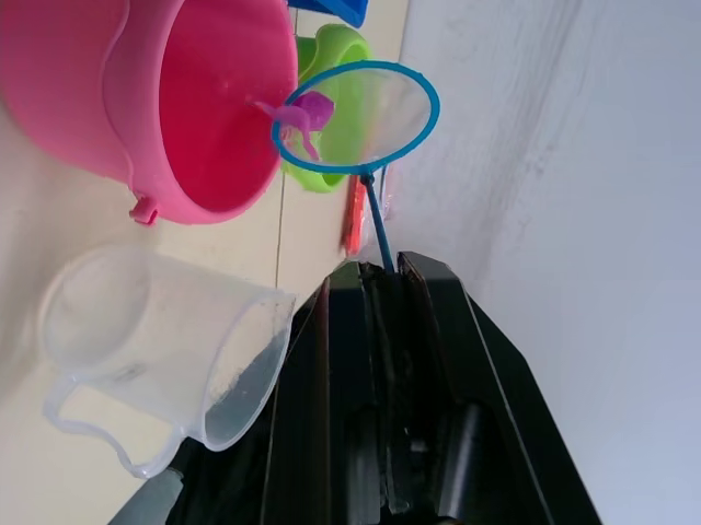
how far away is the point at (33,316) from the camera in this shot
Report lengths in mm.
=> approx. 233 millimetres
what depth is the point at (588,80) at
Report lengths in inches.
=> approx. 26.0 inches
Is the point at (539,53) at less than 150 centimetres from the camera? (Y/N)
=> Y
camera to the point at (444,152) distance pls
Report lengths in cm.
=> approx. 77.6 centimetres
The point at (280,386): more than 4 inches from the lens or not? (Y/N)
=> N
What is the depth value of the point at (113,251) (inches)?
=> approx. 10.1 inches
